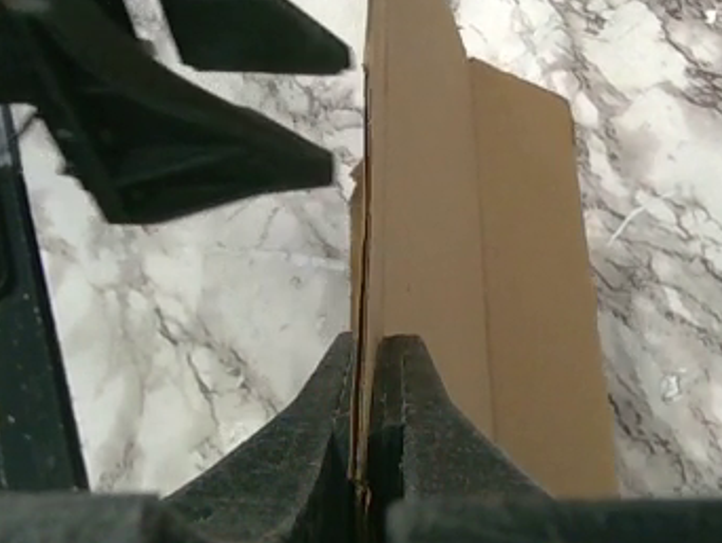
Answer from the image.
Question: Give an estimate of the distance between the surface at column 110, row 102 and the surface at column 328, row 49. Report lengths in inches.
Answer: Approx. 4.0 inches.

Question: What is the depth value of the surface at column 110, row 102 (inches)?
Answer: Approx. 10.9 inches.

Question: How far would I have to move to get from the surface at column 26, row 201 to the surface at column 653, row 235 in a straight line (inches)?
Answer: Approx. 16.2 inches.

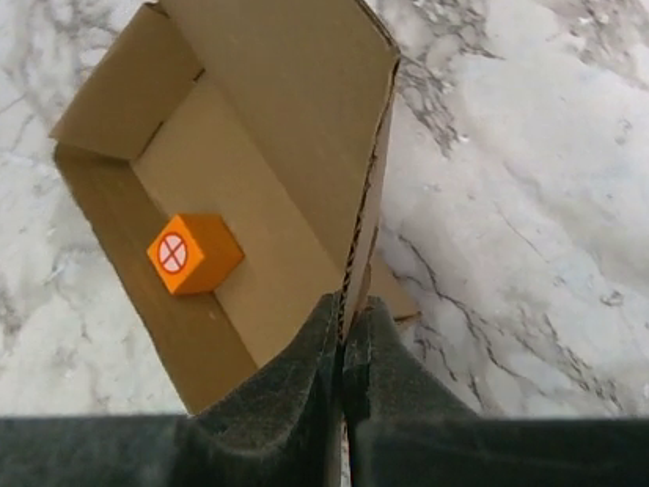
Question: Give an estimate of the distance between the surface at column 308, row 369 and the surface at column 635, row 65. Report lengths in inches.
Answer: Approx. 10.3 inches.

Question: What is the depth value of the surface at column 558, row 157 (inches)?
Answer: Approx. 11.2 inches.

Question: How far would I have to move to get from the surface at column 494, row 238 to the surface at column 2, row 410 in a straight line (inches)?
Answer: Approx. 11.2 inches.

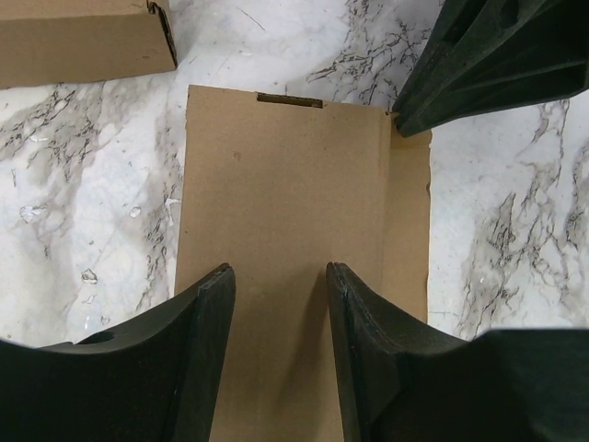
Question: Give an estimate of the distance between the surface at column 497, row 72 and the surface at column 393, row 220. Report lengths in inches.
Answer: Approx. 3.7 inches.

Question: What is the depth value of the surface at column 393, row 220 (inches)?
Answer: Approx. 8.5 inches.

Question: How far would I have to move to get from the surface at column 14, row 247 to the surface at column 272, row 329 in a straight line (inches)?
Answer: Approx. 5.8 inches.

